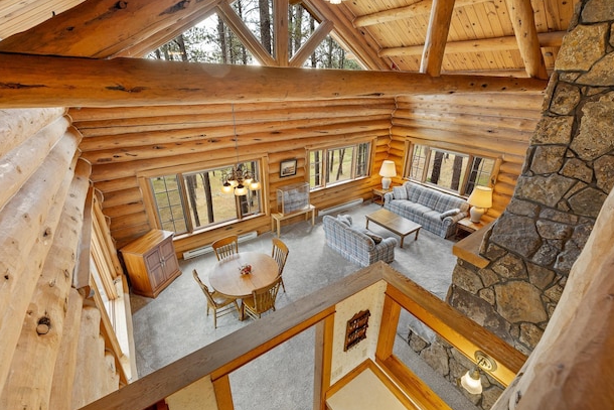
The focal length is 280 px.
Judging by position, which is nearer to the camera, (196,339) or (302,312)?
(302,312)

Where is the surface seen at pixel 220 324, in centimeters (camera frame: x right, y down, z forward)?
(-124, 172, 403)

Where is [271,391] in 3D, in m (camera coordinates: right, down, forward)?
(-0.41, 2.12, 3.20)

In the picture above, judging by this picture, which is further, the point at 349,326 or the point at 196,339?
the point at 196,339

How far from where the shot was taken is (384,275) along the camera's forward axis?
6.57 ft

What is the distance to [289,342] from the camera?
3734 mm

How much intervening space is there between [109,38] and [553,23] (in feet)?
16.6

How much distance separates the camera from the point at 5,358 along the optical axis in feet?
2.85

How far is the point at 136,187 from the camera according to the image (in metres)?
4.70

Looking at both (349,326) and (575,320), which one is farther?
(349,326)

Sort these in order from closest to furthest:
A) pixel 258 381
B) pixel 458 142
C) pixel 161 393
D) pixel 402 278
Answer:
pixel 161 393
pixel 402 278
pixel 258 381
pixel 458 142

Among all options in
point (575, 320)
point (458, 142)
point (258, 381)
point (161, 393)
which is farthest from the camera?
point (458, 142)

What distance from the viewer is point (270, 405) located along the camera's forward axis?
3066 mm

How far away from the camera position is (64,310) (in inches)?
58.8

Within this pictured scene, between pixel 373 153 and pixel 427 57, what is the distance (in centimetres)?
479

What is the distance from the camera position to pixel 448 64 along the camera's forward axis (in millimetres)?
5484

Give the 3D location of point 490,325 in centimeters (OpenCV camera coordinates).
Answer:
(193, 127, 297)

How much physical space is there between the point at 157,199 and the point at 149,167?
0.68 meters

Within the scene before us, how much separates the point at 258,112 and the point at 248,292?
129 inches

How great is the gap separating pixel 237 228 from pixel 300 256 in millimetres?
1497

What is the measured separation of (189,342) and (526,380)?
4.11 meters

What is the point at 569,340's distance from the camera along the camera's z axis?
40cm

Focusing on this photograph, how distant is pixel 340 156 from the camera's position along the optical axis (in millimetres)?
8111
